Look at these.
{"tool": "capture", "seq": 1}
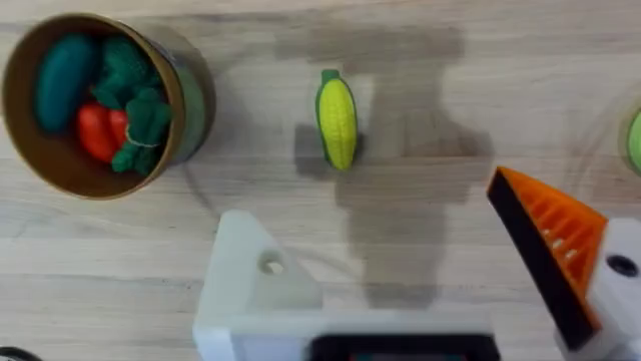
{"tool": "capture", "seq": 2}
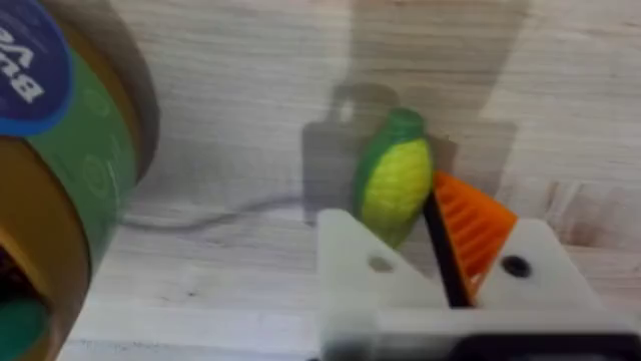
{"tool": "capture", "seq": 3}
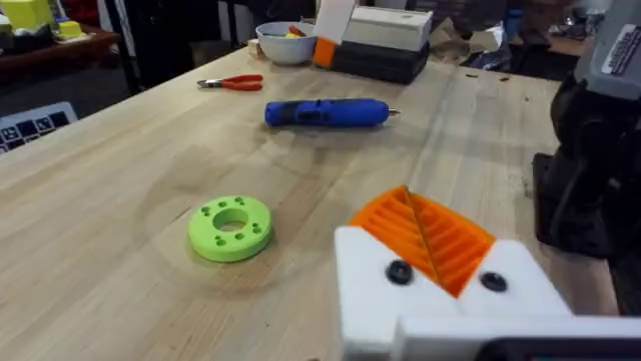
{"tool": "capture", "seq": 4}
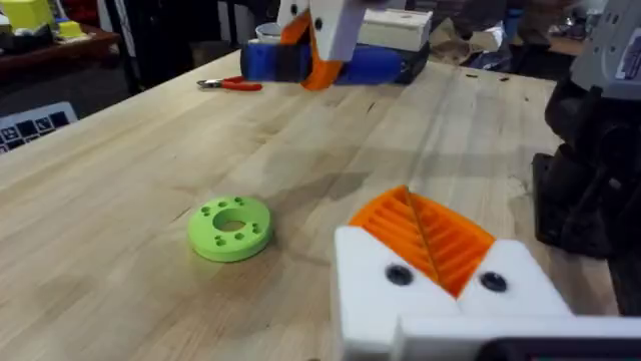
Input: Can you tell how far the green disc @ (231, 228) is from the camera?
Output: 40.6 centimeters.
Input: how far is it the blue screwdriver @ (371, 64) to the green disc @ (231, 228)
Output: 23.4 centimeters.
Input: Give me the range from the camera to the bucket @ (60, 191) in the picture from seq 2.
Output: 10.6 centimeters.
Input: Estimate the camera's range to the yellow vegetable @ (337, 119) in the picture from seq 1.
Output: 32.9 centimeters.
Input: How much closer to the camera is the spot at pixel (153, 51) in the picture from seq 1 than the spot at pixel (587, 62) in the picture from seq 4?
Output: 8.1 centimeters.
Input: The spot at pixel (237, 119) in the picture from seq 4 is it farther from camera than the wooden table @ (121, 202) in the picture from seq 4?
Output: Yes.
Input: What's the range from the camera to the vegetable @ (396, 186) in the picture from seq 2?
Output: 17.7 centimeters.
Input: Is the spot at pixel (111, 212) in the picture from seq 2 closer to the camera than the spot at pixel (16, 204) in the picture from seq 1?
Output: Yes.
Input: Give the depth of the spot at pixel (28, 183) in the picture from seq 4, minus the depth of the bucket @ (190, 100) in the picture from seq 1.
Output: 15.3 centimeters.
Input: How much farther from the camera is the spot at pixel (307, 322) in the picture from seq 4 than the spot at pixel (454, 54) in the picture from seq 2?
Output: 15.2 centimeters.
